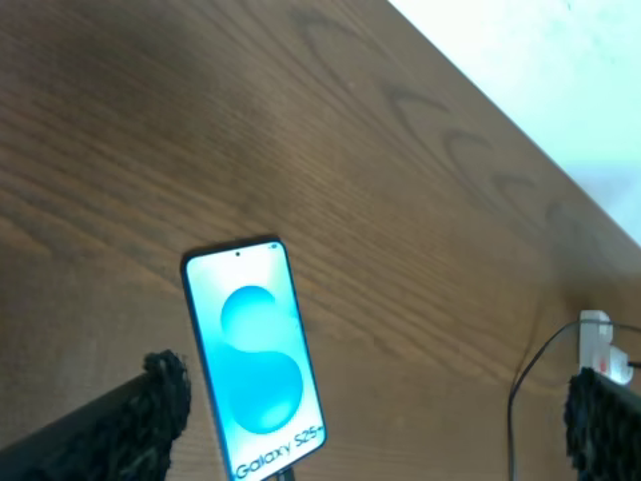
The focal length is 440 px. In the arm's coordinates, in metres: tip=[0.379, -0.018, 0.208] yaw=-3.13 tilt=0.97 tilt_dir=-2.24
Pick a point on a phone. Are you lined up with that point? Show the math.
Phone: at (235, 273)
Spot straight below the gripper: (119, 361)
Offset right in the image ~ 0.061 m
Offset up in the image ~ 0.058 m
Image right, in the arm's axes = (cos(yaw), sin(yaw)) = (cos(-3.13), sin(-3.13)) = (-1.000, -0.012)
Image up, in the arm's axes = (-sin(yaw), cos(yaw)) = (0.012, -1.000)
Move = offset right * image right + offset up * image up = 0.061 * (-1.000, -0.012) + 0.058 * (0.012, -1.000) = (-0.060, -0.059) m
Goal = tip + move = (0.379, -0.018) + (-0.060, -0.059) = (0.319, -0.077) m
Length of the move = sqrt((-0.060)**2 + (-0.059)**2) = 0.084 m
Lined up (within 0.02 m)? 0.084 >= 0.02, so no
